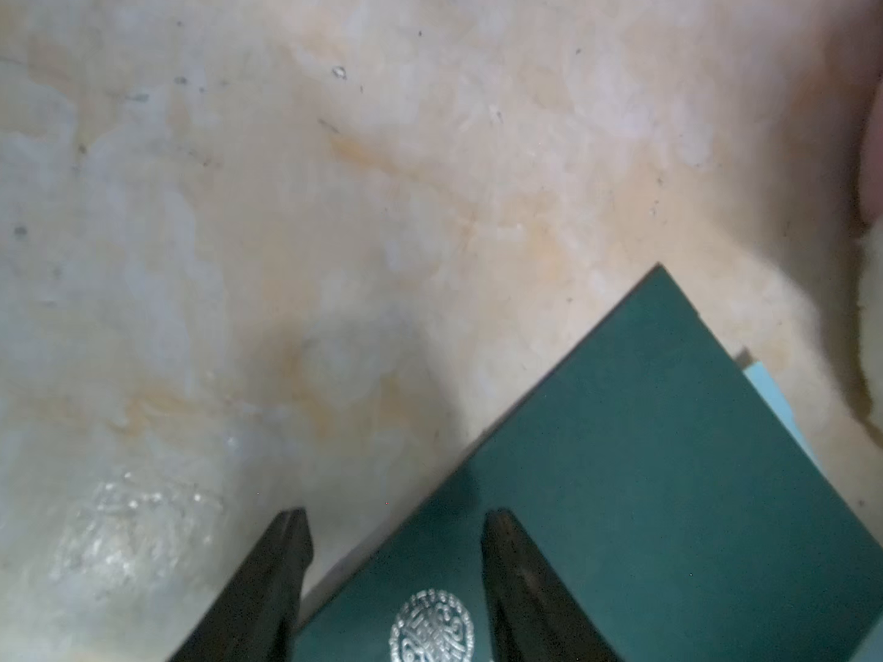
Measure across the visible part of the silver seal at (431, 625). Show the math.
Actual size ≈ 2.0 cm
Opposite edges: (391, 625), (473, 625)
Size in pixels = 473 - 391 = 82 px
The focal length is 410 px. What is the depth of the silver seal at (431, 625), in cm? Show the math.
Distance = focal length · actual size / size in pixels = 410 · 2.0 / 82 = 10.0 cm
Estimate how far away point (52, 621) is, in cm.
8.5
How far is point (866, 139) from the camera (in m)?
0.13
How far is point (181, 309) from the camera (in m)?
0.09
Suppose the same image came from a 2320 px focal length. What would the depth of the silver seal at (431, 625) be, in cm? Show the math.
Distance = focal length · actual size / size in pixels = 2320 · 2.0 / 82 = 56.6 cm
